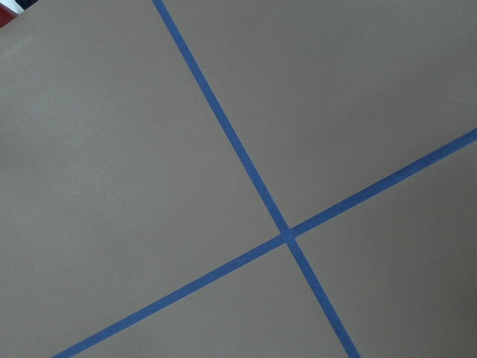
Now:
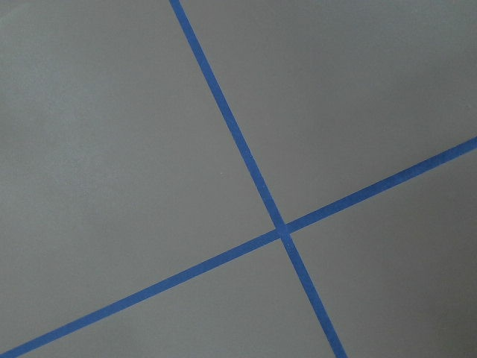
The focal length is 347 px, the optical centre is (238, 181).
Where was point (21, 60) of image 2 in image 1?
[29, 89]
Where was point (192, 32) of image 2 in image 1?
[188, 50]
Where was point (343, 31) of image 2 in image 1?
[333, 37]
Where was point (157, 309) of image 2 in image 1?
[172, 318]
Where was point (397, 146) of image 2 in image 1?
[394, 145]
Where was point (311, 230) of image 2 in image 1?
[316, 233]
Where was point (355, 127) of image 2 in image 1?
[351, 129]
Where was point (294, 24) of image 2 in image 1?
[285, 34]
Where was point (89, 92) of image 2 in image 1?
[94, 114]
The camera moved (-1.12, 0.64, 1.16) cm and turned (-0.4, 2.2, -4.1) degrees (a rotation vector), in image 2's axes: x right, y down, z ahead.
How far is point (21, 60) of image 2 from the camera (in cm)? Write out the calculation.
Match in image 1: (29, 89)
Lens distortion: small
With the camera's turn undone = (29, 89) rotated by (0.4, -2.2, 4.1) degrees = (17, 69)
Disparity in y = 69 - 60 = 9 px, too small to triangulate
Depth by eye ≈ 40.4 cm
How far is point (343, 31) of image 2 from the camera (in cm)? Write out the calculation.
Match in image 1: (333, 37)
Lens distortion: small
With the camera's turn undone = (333, 37) rotated by (0.4, -2.2, 4.1) degrees = (329, 42)
Disparity in x = 329 - 343 = -14 px
Pixels from centre = 329 - 238 = 91 px
Depth = (focal length * move right - pixels from centre * move ahead) / disparity = (347 * (-1.12) - 91 * 1.16) / (-14) = (-388.64 - 105.56) / (-14) = -494.2 / (-14) = 35.3 cm
